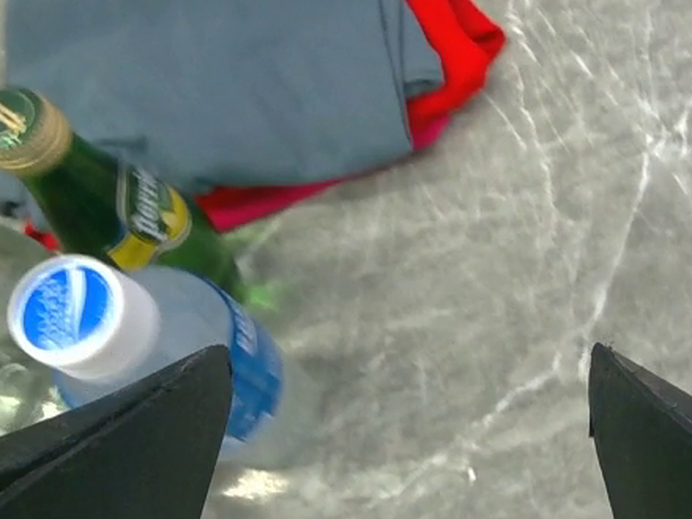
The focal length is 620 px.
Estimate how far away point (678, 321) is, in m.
0.375
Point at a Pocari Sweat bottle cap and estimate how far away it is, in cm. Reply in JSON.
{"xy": [81, 317], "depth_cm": 16.0}
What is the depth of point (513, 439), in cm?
35.2
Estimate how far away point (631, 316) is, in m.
0.376
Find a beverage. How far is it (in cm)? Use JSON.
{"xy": [106, 210], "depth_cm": 24.8}
